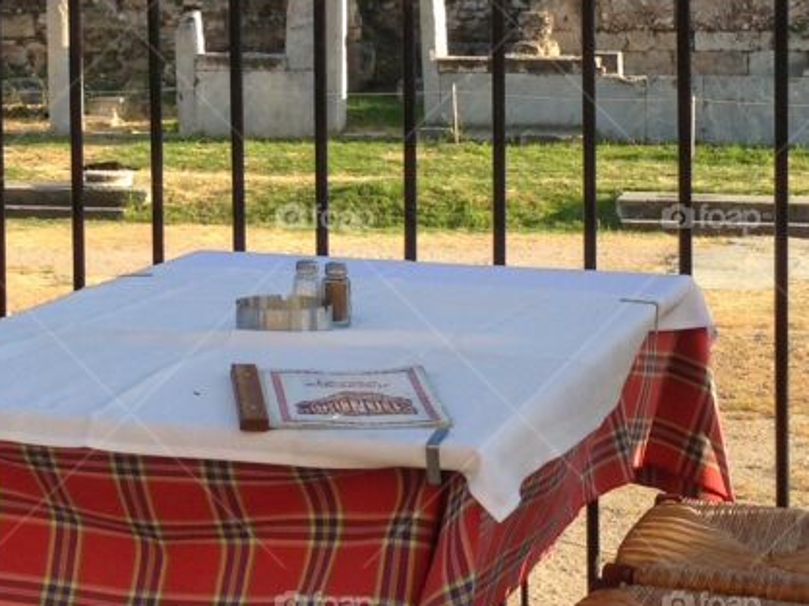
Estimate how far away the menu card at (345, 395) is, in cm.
258.0
